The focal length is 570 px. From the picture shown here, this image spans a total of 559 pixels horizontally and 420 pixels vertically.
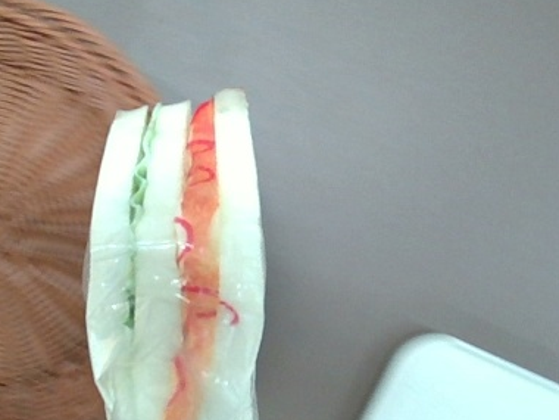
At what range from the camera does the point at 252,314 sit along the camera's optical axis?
136 millimetres

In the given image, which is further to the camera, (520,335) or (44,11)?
(520,335)

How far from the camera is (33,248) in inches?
14.37

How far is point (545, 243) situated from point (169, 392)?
36.3cm

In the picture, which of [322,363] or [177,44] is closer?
[177,44]

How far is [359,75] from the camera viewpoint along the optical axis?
0.396m

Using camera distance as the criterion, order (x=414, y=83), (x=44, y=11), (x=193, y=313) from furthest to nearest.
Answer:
(x=414, y=83)
(x=44, y=11)
(x=193, y=313)

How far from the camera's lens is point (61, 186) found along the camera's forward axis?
364mm

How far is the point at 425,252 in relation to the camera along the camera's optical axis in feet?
1.352

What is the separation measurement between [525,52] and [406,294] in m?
0.180

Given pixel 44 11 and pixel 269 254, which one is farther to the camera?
pixel 269 254

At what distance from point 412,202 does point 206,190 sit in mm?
282

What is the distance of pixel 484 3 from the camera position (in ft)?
1.316

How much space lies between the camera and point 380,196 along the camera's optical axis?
405 mm

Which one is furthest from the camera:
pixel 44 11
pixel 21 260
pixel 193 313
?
pixel 21 260

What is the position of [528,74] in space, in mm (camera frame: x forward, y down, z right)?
(409, -90, 165)

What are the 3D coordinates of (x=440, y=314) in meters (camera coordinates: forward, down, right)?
(0.418, 0.075, 0.114)

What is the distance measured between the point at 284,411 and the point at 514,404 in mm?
168

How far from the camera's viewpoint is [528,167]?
0.415 m

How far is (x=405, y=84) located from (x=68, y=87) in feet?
0.728

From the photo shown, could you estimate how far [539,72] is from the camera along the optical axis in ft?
1.344

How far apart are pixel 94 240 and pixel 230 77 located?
0.866 ft

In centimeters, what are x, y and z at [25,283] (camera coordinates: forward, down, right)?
(36.6, 4.9, -17.1)
